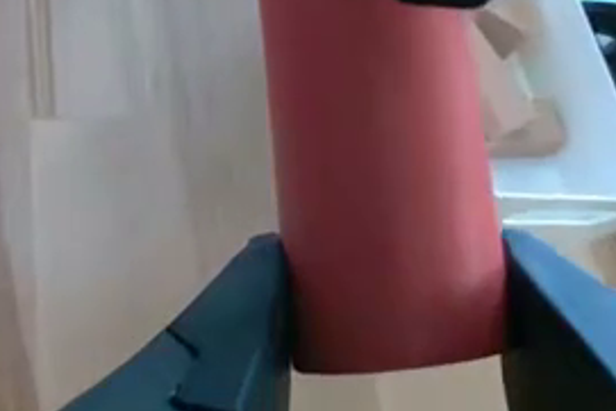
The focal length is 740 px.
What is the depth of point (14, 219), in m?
0.297
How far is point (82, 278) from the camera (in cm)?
29.5
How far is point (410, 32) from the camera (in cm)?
9.4
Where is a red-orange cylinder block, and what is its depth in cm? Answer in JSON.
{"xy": [385, 196], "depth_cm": 9.0}
